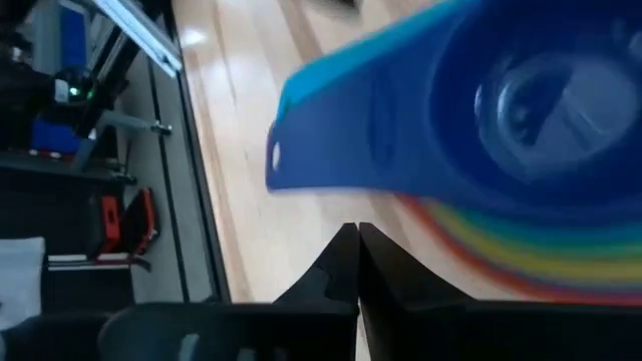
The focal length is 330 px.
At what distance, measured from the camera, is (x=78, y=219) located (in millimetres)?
2044

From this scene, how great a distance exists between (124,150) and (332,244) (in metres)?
2.92

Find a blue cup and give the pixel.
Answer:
(522, 100)

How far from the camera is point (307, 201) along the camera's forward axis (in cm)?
19.5

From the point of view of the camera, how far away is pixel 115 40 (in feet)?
1.39

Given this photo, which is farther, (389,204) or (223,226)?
(223,226)

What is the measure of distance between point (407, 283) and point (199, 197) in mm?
242

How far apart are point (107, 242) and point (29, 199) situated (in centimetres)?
50.9

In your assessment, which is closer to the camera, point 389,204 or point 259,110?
point 389,204

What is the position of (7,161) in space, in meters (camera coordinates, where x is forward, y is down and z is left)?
(1.908, -0.130, 1.885)

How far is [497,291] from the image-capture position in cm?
12.5

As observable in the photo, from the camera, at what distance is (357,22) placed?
0.19 meters

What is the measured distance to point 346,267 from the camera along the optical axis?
7.3cm

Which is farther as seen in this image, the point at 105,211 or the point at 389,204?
the point at 105,211

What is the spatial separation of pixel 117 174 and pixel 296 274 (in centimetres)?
258.8

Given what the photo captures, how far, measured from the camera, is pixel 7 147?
194.4cm

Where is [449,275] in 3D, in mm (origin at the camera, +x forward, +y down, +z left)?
(137, 39, -52)

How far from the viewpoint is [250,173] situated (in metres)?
0.23
